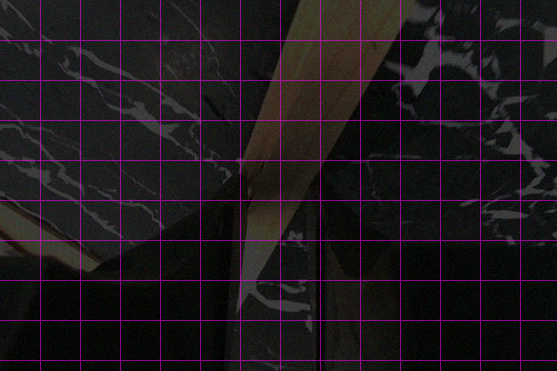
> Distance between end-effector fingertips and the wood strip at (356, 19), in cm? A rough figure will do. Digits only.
7
